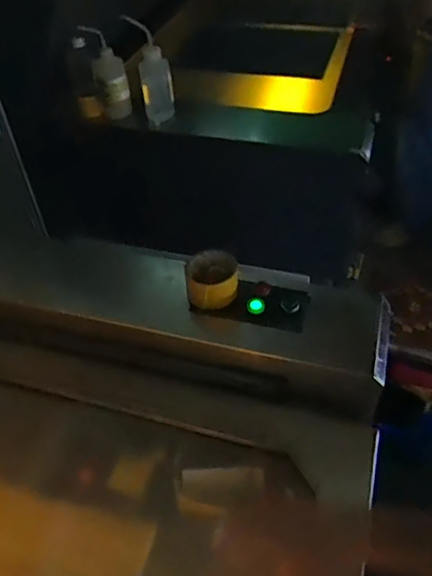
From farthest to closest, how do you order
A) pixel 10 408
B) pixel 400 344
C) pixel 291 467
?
pixel 400 344, pixel 10 408, pixel 291 467

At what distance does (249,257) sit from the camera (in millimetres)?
1564

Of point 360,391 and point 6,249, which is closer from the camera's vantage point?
point 360,391

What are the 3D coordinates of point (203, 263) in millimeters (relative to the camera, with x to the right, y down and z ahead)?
(-20, -39, 816)

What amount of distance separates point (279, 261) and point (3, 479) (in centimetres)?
92.1

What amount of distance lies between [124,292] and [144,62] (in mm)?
777

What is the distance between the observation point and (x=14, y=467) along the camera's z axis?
91.5 cm

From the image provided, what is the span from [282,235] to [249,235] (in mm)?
109

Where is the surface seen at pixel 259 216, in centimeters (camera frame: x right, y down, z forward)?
(12.4, -20.2, 146.1)

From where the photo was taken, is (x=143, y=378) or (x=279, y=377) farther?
(x=143, y=378)

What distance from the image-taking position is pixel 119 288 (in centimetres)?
169.4

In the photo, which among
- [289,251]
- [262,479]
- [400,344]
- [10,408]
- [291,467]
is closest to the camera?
[291,467]

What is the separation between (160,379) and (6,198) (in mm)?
877

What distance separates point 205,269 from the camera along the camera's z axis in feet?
2.691

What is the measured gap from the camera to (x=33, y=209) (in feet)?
4.881

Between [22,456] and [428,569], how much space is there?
0.696 m

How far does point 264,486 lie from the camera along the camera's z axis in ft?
2.733

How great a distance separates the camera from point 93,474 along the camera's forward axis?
0.933 m

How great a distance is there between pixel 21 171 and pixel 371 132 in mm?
921

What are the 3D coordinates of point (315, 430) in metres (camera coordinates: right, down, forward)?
(0.148, 0.212, 0.772)

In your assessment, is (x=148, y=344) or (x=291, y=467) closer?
(x=291, y=467)

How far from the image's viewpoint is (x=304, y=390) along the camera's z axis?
0.769 meters

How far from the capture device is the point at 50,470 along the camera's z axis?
36.53 inches
